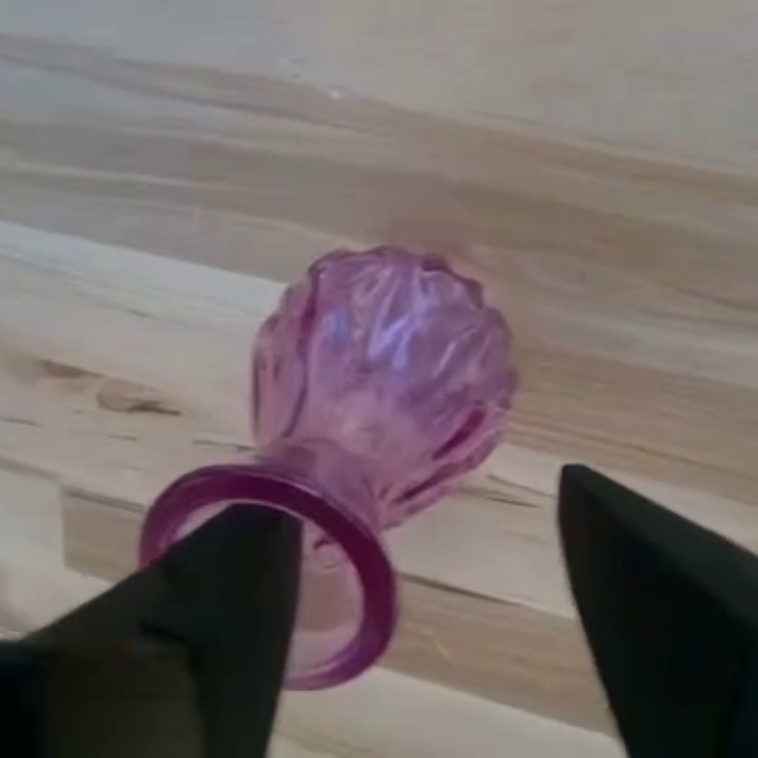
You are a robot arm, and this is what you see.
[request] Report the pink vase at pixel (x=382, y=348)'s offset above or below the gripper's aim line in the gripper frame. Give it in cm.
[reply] 1.7 centimetres up
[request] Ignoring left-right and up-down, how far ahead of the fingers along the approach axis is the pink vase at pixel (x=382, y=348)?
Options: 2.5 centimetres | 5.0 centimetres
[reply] 2.5 centimetres
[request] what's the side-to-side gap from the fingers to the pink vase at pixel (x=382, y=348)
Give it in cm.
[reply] 0.8 centimetres left
